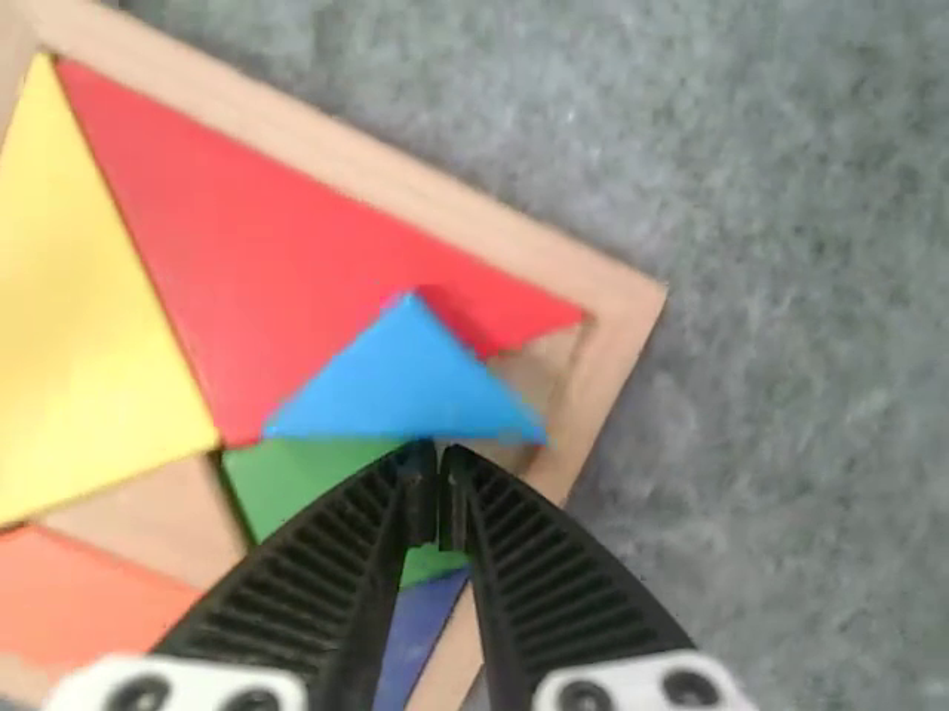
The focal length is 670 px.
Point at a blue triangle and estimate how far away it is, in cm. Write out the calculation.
Position in the image: (407, 378)
Endpoints: (403, 439), (407, 295)
Size in the image = √((407 - 403)² + (439 - 295)²) = 144 px
Physical size ≈ 2.6 cm
Depth = focal length · physical size / size in the image = 670 · 2.6 / 144 = 12.1 cm
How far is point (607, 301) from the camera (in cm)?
12.2
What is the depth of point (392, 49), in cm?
12.0
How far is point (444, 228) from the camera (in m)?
0.118
